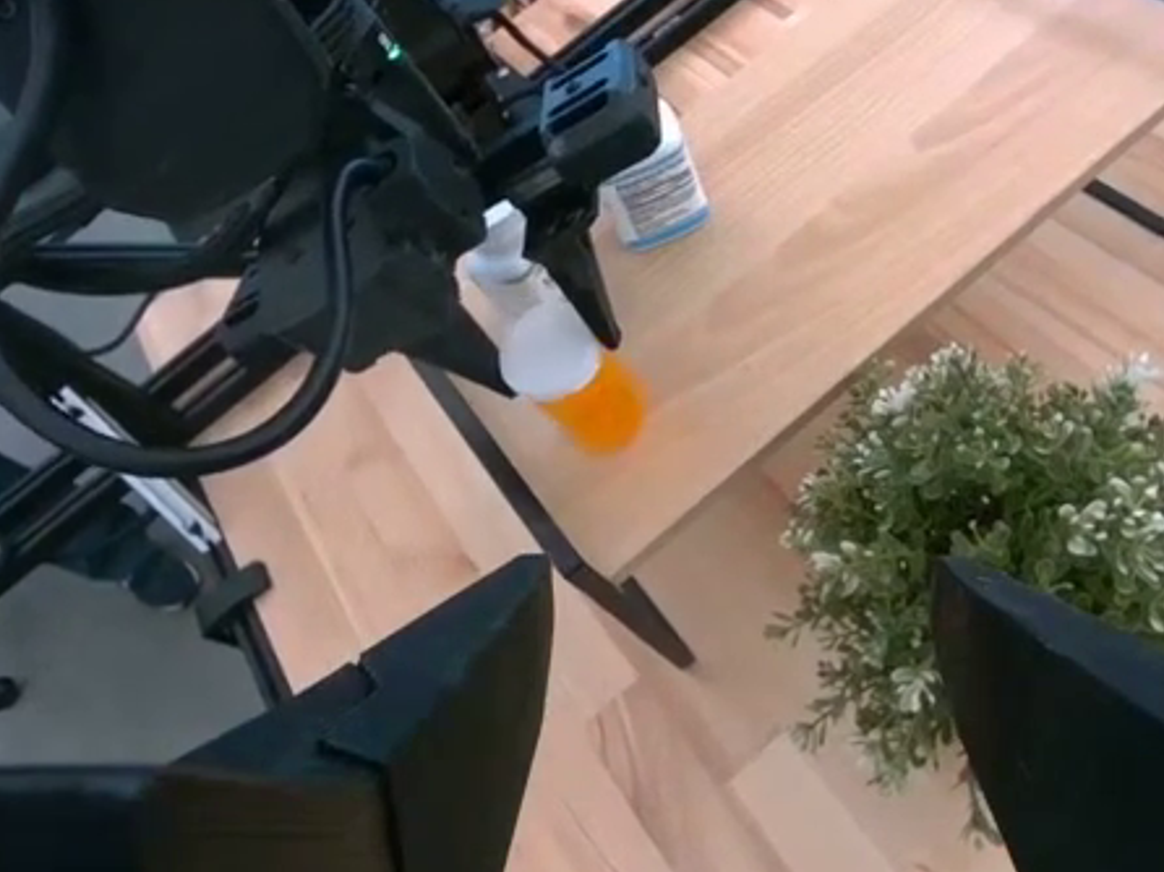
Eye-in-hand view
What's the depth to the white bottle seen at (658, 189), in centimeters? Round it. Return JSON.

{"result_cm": 42}

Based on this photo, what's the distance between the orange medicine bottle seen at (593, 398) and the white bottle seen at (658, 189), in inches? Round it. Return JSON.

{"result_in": 5}

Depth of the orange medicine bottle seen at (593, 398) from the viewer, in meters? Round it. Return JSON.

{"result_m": 0.37}

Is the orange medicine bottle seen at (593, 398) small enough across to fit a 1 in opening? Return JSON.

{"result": false}

